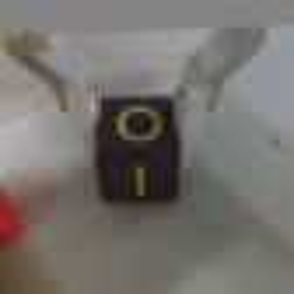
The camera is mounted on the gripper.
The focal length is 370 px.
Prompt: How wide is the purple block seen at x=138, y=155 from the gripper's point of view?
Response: about 33 mm

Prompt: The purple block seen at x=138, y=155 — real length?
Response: about 49 mm

